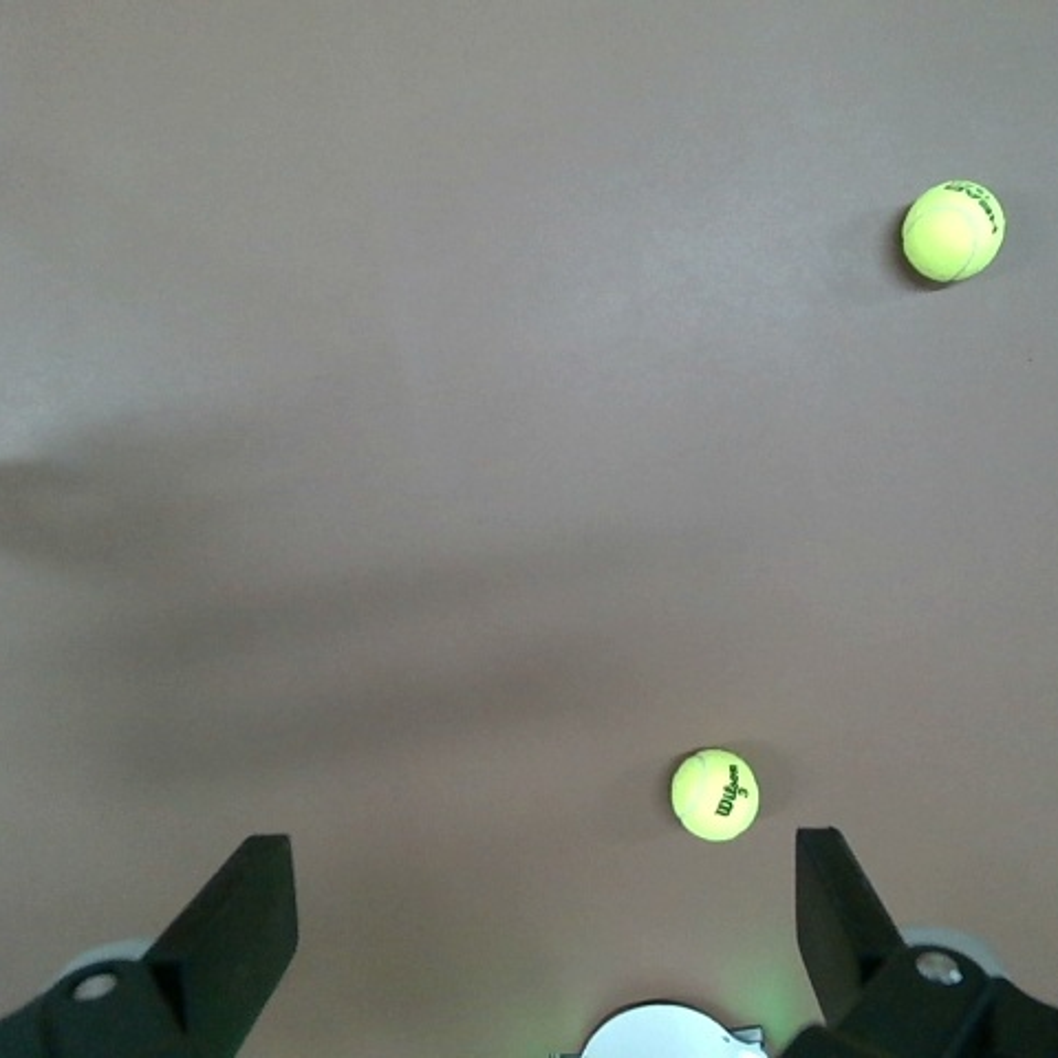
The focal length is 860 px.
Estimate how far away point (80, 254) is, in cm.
63.8
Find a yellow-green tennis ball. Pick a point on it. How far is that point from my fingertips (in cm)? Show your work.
Where the fingertips would meet: at (546, 843), depth ≈ 16.4 cm
Yellow-green tennis ball: at (953, 230), depth ≈ 57.2 cm
Forward = object depth - fingertip depth = 57.2 - 16.4 = 40.8 cm
Right of the fingertips ≈ 24.7 cm
Down from the fingertips ≈ -26.4 cm
Straight-line distance = sqrt(forward^2 + right^2 + down^2) = sqrt(40.8^2 + 24.7^2 + (-26.4)^2) = 54.5 cm
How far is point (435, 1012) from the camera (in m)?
0.74
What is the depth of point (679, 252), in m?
0.63
